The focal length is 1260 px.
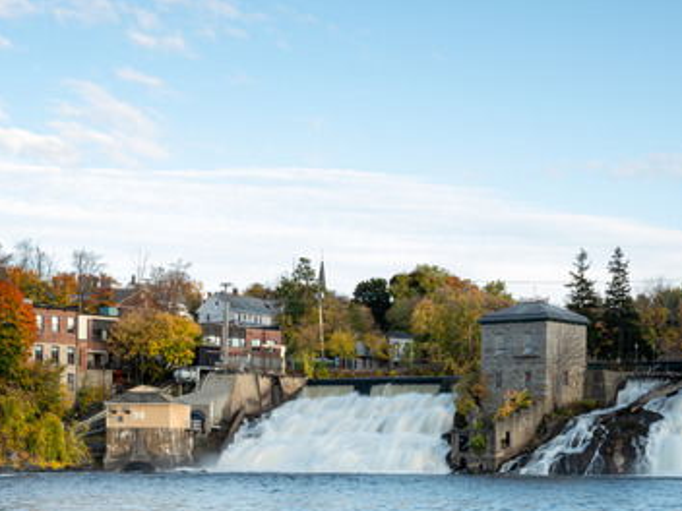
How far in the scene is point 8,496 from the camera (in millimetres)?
50077

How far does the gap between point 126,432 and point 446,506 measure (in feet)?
119

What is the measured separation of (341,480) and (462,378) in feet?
49.1

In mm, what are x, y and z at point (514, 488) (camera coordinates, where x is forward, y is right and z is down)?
(58323, 7969, 10758)

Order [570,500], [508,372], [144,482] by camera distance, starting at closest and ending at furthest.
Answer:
[570,500] < [144,482] < [508,372]

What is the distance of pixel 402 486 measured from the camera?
2383 inches

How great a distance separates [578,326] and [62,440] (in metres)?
32.7

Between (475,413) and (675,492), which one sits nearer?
(675,492)

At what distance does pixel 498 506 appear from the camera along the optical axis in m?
47.4

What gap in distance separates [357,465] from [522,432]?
1006cm

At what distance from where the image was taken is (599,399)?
7662cm

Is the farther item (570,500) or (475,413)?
(475,413)

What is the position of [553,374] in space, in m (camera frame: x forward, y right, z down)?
(75.24, 12.57, 7.08)

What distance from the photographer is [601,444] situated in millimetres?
69311

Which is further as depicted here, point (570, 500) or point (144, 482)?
point (144, 482)

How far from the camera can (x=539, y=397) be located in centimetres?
7502

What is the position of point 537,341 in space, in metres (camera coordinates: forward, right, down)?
(75.38, 11.68, 5.13)

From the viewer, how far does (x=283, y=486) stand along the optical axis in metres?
60.7

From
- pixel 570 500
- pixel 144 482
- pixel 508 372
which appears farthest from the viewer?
pixel 508 372

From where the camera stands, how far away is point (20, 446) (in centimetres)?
7529

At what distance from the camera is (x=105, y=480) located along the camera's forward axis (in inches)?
2570

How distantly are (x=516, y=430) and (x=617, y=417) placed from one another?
5750 millimetres

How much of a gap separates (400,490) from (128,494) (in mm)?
12311
